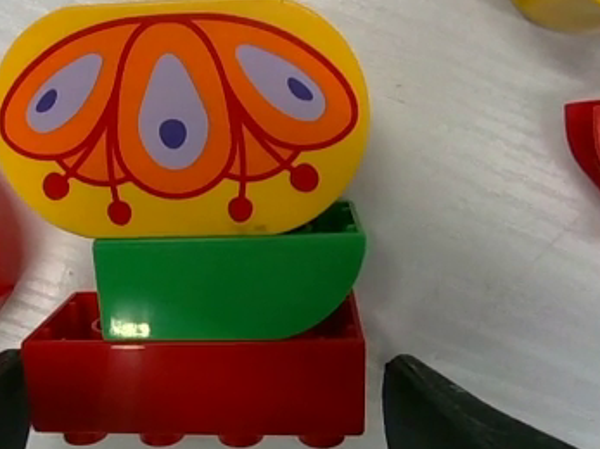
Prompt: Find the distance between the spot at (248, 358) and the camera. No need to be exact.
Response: 5 in

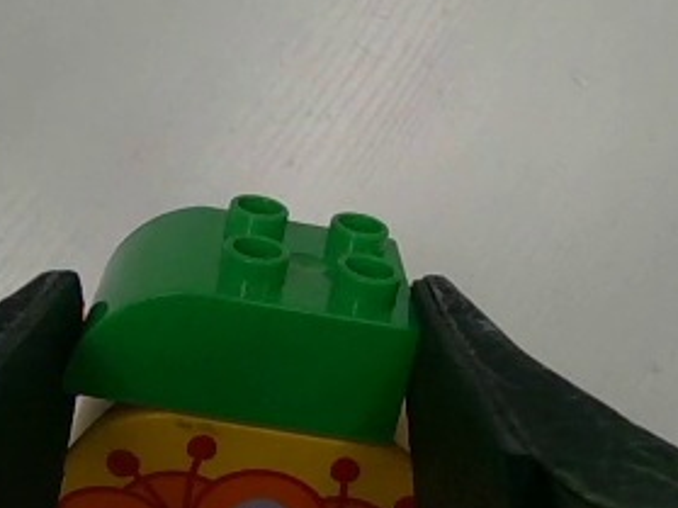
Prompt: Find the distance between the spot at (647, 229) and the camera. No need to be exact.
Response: 12 in

